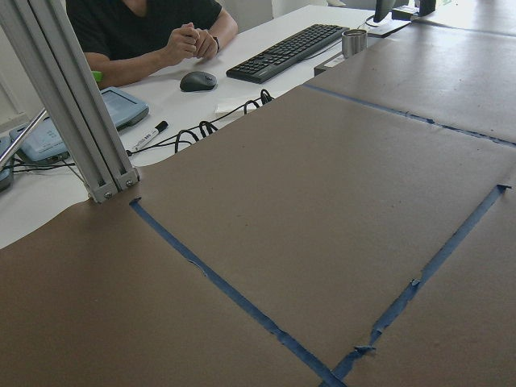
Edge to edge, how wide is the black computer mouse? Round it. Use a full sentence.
Side to side, the width of the black computer mouse is about 5 centimetres.
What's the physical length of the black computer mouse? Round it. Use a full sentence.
The true length of the black computer mouse, not its pixel size, is 10 centimetres.
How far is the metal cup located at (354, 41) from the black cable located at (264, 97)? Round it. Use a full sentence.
Going straight from the metal cup located at (354, 41) to the black cable located at (264, 97) covers 27 centimetres.
